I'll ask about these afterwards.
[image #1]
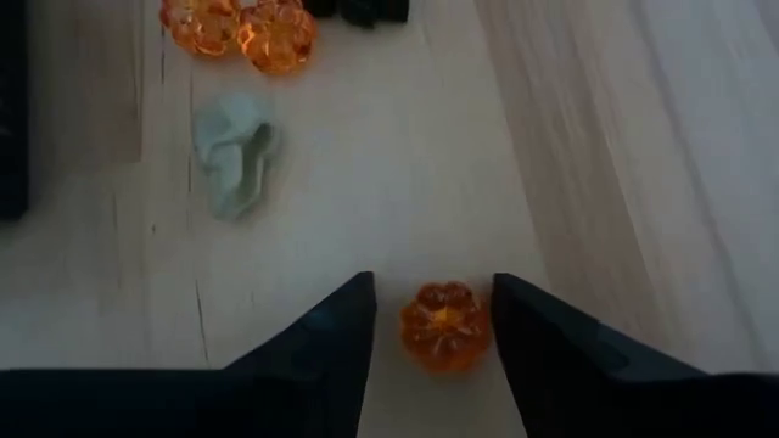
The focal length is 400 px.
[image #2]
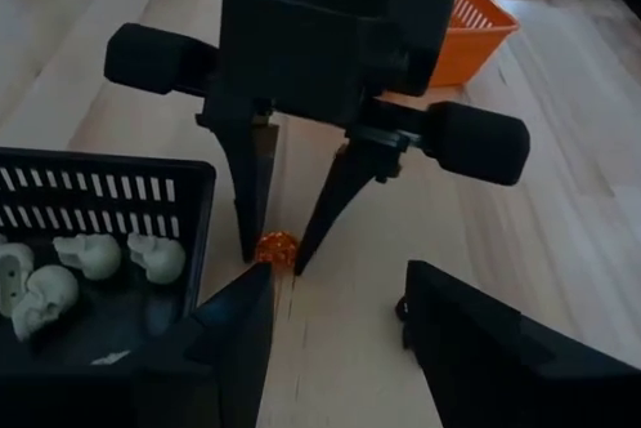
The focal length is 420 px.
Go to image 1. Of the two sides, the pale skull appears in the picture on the left.
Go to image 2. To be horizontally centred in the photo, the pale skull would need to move right.
